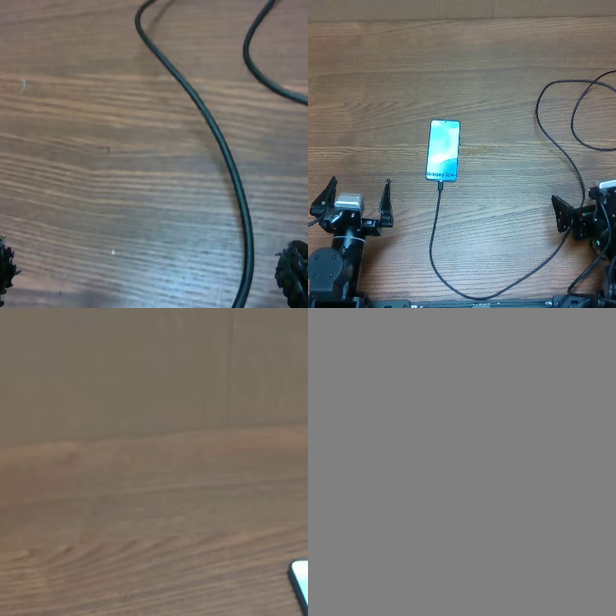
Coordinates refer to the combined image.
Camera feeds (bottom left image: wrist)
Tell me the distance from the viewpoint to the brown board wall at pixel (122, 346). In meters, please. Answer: Roughly 0.573 meters.
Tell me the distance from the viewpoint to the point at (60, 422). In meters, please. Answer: Roughly 0.608 meters.
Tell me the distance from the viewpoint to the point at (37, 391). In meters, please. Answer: Roughly 0.586 meters.
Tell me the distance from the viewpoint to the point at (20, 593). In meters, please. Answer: Roughly 0.344 meters.
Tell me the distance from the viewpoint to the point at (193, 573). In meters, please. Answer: Roughly 0.355 meters.
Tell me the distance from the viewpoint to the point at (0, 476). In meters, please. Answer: Roughly 0.533 meters.
